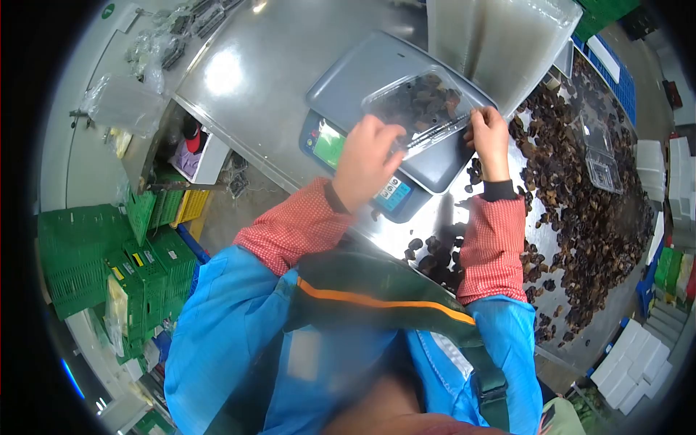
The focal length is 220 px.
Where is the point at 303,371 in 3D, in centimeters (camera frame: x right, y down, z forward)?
(-5.3, 11.9, 13.3)

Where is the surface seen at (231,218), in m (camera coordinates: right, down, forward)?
(-0.960, 0.019, 1.299)

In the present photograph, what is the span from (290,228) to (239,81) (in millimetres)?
576

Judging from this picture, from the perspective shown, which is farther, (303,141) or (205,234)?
(205,234)

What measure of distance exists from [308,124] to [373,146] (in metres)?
0.234

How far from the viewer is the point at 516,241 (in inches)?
11.31

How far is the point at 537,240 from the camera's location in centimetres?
49.4

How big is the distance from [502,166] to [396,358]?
29.4 centimetres

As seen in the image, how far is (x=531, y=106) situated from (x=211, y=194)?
1816mm

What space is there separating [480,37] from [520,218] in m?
0.331

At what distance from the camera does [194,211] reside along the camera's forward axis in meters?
1.200

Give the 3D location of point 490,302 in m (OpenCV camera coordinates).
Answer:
(0.175, 0.128, 0.280)

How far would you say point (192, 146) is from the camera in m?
0.855

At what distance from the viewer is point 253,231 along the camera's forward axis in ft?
0.956

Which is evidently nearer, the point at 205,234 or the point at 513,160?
the point at 513,160

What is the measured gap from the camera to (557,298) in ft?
1.611

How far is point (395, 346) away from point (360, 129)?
277 mm

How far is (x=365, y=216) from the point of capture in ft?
1.764

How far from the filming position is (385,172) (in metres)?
0.320

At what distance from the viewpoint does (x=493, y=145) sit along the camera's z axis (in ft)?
0.944
